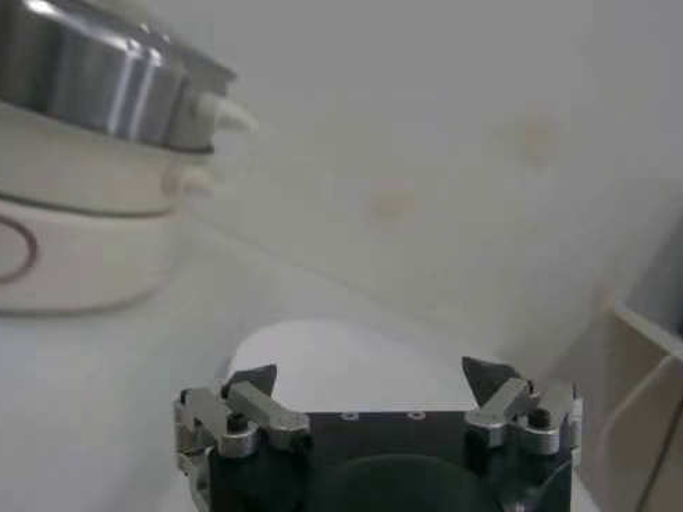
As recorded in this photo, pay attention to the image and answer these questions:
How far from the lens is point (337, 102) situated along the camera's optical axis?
0.686 m

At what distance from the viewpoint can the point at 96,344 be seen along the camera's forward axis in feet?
1.144

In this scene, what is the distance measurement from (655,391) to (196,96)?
0.614 m

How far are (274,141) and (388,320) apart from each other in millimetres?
317

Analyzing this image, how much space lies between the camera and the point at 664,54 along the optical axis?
652 millimetres

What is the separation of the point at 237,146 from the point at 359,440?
61.7cm

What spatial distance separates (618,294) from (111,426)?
0.738m

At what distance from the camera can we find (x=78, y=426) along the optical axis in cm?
27.2

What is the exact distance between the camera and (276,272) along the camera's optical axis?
65.0 centimetres

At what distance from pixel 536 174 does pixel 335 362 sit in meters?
0.447

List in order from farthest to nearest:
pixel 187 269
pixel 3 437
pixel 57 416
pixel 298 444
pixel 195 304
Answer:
pixel 187 269, pixel 195 304, pixel 57 416, pixel 3 437, pixel 298 444

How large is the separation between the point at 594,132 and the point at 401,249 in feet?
1.106

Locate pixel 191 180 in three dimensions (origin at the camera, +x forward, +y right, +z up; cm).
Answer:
(37.5, -12.2, 6.1)

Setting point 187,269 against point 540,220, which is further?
point 540,220

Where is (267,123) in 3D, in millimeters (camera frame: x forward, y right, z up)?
(692, -110, 199)

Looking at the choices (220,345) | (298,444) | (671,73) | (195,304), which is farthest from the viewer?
(671,73)

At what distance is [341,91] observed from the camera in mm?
683

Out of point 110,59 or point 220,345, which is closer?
point 110,59

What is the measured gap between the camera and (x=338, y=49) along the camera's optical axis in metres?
0.676

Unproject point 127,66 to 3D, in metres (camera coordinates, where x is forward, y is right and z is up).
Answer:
(0.307, -0.142, 0.126)

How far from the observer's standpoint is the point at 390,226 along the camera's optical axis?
0.713 metres

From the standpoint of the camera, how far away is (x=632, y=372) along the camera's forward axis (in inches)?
26.49
